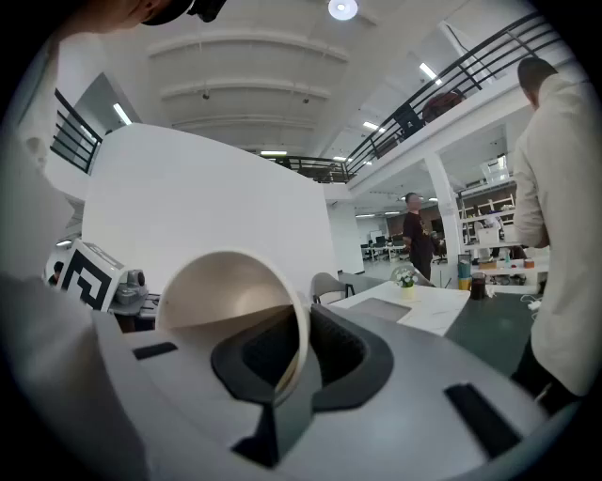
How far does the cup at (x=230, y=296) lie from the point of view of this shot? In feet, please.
0.4 ft.
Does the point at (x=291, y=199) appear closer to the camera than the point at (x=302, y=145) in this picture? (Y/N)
Y.
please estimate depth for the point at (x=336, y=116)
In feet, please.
About 12.8 ft from the camera.
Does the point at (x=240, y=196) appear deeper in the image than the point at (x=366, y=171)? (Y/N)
N.
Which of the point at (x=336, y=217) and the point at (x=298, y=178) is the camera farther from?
I'd go with the point at (x=336, y=217).
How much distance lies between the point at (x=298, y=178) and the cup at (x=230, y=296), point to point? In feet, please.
Estimated: 6.5 ft.
